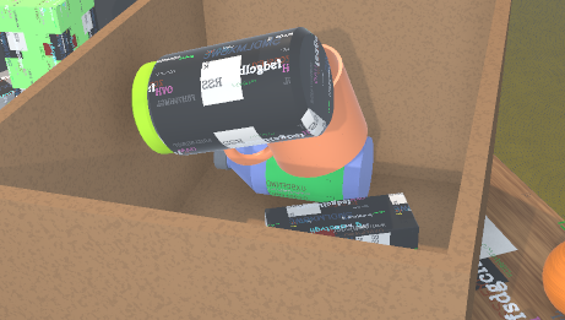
Prompt: What's the distance between the point at (21, 83) and the jar at pixel (235, 95)?
Response: 26.2cm.

Prompt: Can you tell how far the jar at pixel (235, 95) is from the camera?
Response: 54.4cm.

Prompt: What's the distance to the point at (347, 228) from the camera position?
Response: 63.1cm.

Prompt: Say the depth of the point at (224, 310).
Response: 38.3cm.

Prompt: Would the point at (48, 45) be more than 100cm from the camera in this shot?
Response: No.

Prompt: Let me know the depth of the point at (243, 26).
Response: 73.7cm.

